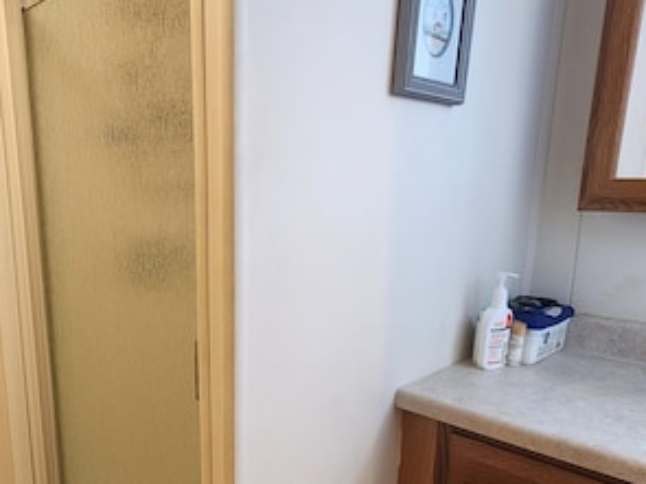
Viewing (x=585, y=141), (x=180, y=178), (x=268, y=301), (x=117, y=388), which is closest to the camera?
(x=268, y=301)

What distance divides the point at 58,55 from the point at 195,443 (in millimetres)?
966

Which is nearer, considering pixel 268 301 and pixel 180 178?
pixel 268 301

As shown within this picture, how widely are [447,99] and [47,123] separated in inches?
37.1

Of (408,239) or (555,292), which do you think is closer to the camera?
(408,239)

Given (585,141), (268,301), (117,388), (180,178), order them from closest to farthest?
(268,301)
(180,178)
(117,388)
(585,141)

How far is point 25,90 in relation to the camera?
1.42 metres

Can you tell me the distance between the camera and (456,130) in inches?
49.0

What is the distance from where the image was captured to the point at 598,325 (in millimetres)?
1509

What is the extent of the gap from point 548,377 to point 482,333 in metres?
0.16

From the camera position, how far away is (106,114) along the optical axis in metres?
1.21

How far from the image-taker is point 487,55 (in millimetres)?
1309

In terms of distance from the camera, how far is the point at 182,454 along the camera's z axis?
3.67ft

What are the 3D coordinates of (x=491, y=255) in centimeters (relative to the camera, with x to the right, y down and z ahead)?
(36, 5, 145)

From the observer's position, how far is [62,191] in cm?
137

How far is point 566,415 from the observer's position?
1.09 metres

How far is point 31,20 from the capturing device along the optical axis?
4.58 feet

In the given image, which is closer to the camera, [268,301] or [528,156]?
[268,301]

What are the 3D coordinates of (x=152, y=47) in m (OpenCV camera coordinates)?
(-0.33, -0.36, 1.09)

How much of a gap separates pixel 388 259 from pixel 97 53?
75 centimetres

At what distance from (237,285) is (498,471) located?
615mm

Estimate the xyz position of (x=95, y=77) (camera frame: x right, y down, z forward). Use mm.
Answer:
(-506, -357, 1225)

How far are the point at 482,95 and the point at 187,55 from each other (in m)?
0.62
